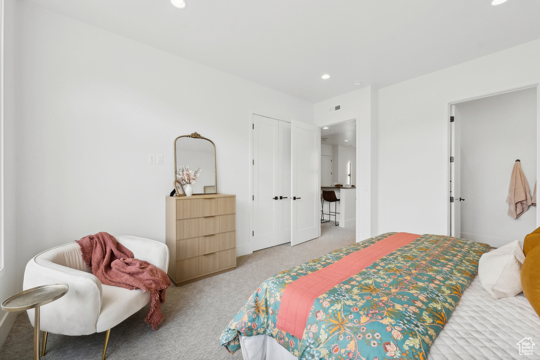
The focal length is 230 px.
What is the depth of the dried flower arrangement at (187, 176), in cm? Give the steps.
Edges: (176, 174), (199, 174)
Real size ≈ 28.7 cm
Size in pixels = 199 − 176 = 23 px
Depth = focal length × real size ÷ size in pixels = 230 × 28.7 ÷ 23 = 287.0 cm
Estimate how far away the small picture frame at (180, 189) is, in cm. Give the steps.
Edges: (177, 180), (180, 196)
Real size ≈ 19.4 cm
Size in pixels = √((180 − 177)² + (196 − 180)²) = 16 px
Depth = focal length × real size ÷ size in pixels = 230 × 19.4 ÷ 16 = 278.9 cm
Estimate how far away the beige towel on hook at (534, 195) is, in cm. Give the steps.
Edges: (534, 183), (534, 206)
Real size ≈ 34.2 cm
Size in pixels = 206 − 183 = 23 px
Depth = focal length × real size ÷ size in pixels = 230 × 34.2 ÷ 23 = 342.0 cm
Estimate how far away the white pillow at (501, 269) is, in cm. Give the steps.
Edges: (506, 244), (506, 297)
Real size ≈ 26.4 cm
Size in pixels = 297 − 244 = 53 px
Depth = focal length × real size ÷ size in pixels = 230 × 26.4 ÷ 53 = 114.6 cm
